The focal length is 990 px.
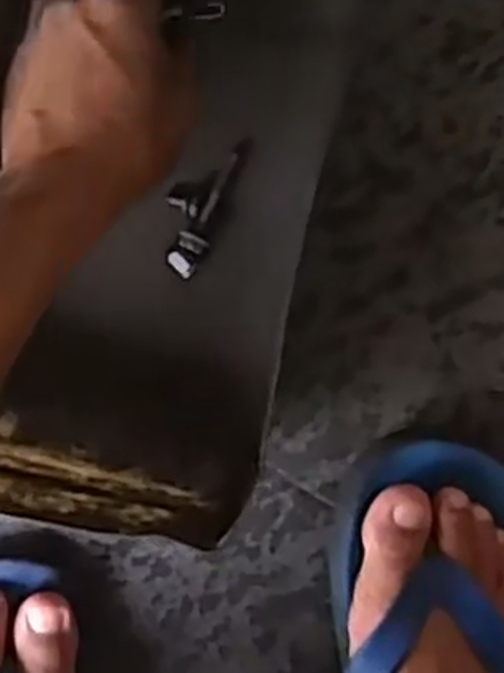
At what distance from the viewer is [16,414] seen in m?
0.486

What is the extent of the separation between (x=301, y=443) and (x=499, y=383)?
0.342 feet

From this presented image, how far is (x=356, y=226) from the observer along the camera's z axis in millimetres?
507

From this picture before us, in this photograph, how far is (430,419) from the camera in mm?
523

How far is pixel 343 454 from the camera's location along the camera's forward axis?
522mm

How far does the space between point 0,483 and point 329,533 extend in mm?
178

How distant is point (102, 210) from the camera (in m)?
0.382

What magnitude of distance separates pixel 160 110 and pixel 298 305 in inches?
6.05

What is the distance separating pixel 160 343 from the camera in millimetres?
495

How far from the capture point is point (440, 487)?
1.634 ft

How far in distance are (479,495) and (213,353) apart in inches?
5.64

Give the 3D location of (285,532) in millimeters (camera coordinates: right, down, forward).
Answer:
(15, 98, 526)

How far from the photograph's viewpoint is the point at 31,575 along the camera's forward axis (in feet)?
1.631

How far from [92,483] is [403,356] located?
171 millimetres

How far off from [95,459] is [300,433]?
0.105 m

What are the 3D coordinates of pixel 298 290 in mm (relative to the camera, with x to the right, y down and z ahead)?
(23, -24, 509)

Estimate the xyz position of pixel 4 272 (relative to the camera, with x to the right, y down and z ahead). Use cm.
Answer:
(-8.9, -2.3, 34.6)

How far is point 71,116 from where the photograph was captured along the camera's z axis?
0.379 m
